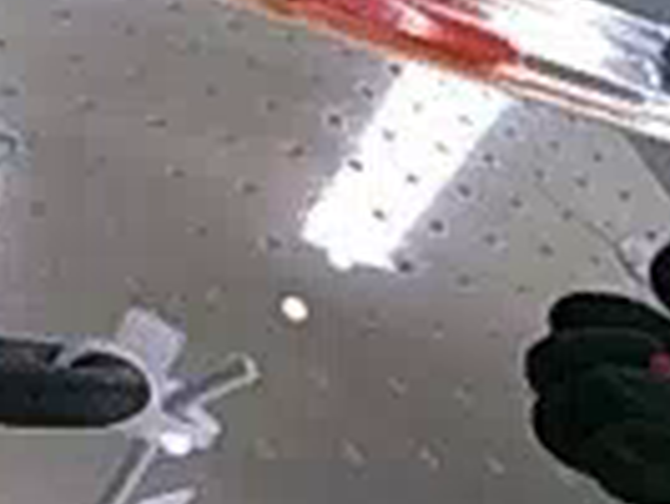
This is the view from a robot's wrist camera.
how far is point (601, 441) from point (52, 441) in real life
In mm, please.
I get 132 millimetres.
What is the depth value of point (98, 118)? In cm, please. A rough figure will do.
38 centimetres or so.
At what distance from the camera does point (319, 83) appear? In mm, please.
About 493 millimetres from the camera.
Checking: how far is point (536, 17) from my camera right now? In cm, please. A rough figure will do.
Roughly 39 centimetres.
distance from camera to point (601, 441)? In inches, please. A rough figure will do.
Maybe 9 inches.
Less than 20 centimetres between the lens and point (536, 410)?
no
